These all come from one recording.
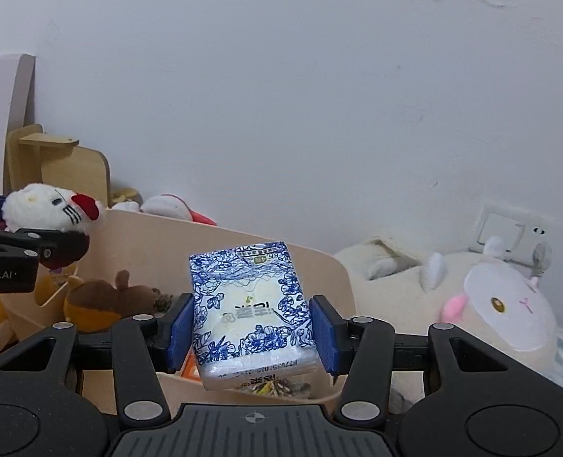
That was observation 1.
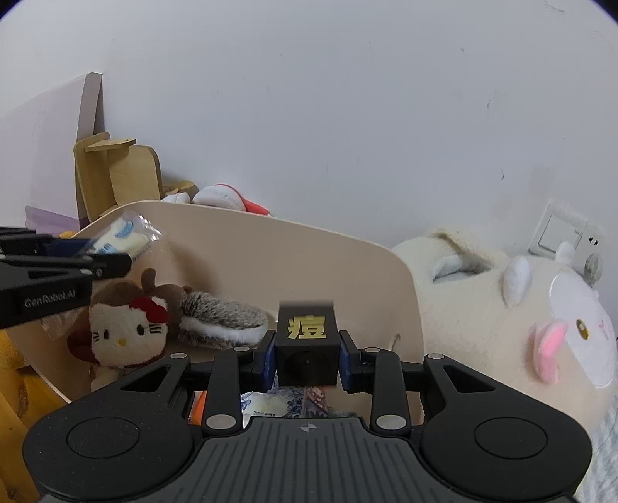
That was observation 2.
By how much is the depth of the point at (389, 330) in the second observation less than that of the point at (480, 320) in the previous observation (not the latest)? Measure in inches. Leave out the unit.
2.7
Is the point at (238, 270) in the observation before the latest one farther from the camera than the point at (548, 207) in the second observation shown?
Nope.
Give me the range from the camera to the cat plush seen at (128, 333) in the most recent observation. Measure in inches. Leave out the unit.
7.2
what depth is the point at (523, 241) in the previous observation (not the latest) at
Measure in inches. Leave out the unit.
20.2
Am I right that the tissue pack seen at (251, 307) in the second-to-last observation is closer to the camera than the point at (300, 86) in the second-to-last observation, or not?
Yep.
